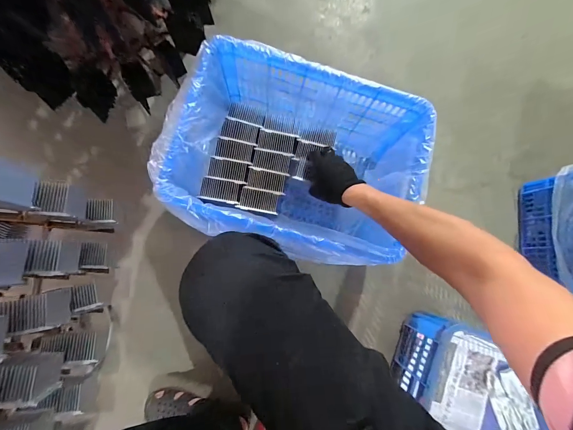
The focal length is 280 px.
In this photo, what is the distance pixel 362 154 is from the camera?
80.2cm

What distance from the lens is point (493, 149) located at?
859 millimetres

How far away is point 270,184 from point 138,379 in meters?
0.606

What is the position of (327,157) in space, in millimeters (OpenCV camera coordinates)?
(87, -122, 582)

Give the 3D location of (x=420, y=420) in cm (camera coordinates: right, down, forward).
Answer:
(15.7, 24.2, 32.5)

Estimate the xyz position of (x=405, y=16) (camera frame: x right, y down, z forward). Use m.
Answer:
(0.364, -0.606, 0.841)

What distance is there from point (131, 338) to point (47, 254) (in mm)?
395

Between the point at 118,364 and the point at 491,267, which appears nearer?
the point at 491,267

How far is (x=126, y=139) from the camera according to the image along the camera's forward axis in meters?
0.785

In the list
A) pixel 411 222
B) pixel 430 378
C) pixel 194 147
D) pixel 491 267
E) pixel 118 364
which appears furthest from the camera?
pixel 118 364

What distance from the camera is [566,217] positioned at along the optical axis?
0.697 meters

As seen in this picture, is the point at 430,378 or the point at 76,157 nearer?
the point at 430,378

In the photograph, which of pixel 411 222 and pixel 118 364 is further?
pixel 118 364

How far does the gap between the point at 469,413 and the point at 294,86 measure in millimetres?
965

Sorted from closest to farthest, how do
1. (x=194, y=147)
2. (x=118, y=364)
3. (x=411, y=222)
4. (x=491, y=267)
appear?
(x=491, y=267), (x=411, y=222), (x=194, y=147), (x=118, y=364)

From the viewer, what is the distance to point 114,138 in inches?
30.47

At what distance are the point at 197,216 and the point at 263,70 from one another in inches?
13.59

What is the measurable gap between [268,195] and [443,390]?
2.330 feet

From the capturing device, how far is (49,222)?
475mm

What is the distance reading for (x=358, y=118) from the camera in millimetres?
667

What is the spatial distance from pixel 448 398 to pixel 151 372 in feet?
2.618

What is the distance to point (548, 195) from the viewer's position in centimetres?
78.4

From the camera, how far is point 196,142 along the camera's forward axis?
0.553 metres
